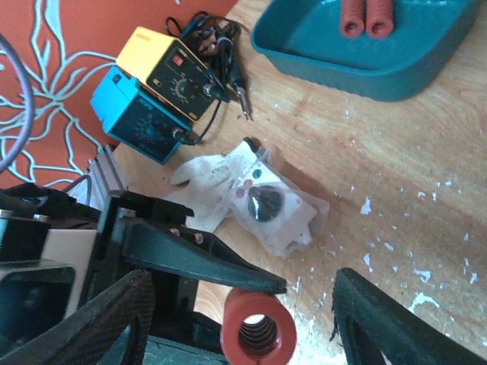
The horizontal and vertical correction to target the large red spring @ x=374, y=14 is 15.2 cm to the right and 9.2 cm up.
The axial distance from the jaws to the large red spring @ x=374, y=14 is 33.1 cm.
